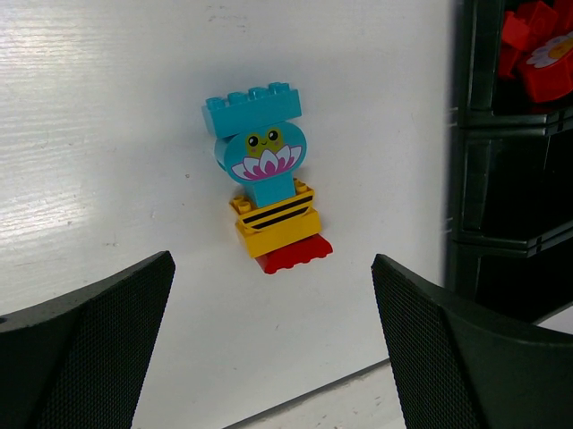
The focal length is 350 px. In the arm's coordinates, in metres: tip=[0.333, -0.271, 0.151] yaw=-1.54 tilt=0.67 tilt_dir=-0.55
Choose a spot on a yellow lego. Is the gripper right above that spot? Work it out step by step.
Yellow lego: pixel (277, 225)
Spot straight below the gripper: (207, 184)
Gap right in the image ≈ 0.046 m
Gap up in the image ≈ -0.029 m
Image right, in the arm's axes = (cos(yaw), sin(yaw)) = (cos(-1.54), sin(-1.54)) = (0.031, -1.000)
Image up, in the arm's axes = (-sin(yaw), cos(yaw)) = (1.000, 0.031)
Move = gap right × image right + gap up × image up = 0.046 × (0.031, -1.000) + (-0.029) × (1.000, 0.031) = (-0.028, -0.047) m
Goal = tip + move = (0.333, -0.271) + (-0.028, -0.047) = (0.305, -0.318) m
Distance to move = √((-0.028)² + (-0.047)²) = 0.055 m
Lined up (within 0.02 m)? 0.055 ≥ 0.02, so no
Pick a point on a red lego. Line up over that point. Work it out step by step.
Red lego: pixel (301, 252)
Spot straight below the gripper: (207, 184)
Gap right in the image ≈ 0.067 m
Gap up in the image ≈ -0.056 m
Image right, in the arm's axes = (cos(yaw), sin(yaw)) = (cos(-1.54), sin(-1.54)) = (0.031, -1.000)
Image up, in the arm's axes = (-sin(yaw), cos(yaw)) = (1.000, 0.031)
Move = gap right × image right + gap up × image up = 0.067 × (0.031, -1.000) + (-0.056) × (1.000, 0.031) = (-0.054, -0.069) m
Goal = tip + move = (0.333, -0.271) + (-0.054, -0.069) = (0.279, -0.340) m
Distance to move = √((-0.054)² + (-0.069)²) = 0.088 m
Already lined up (within 0.02 m)? 0.088 ≥ 0.02, so no
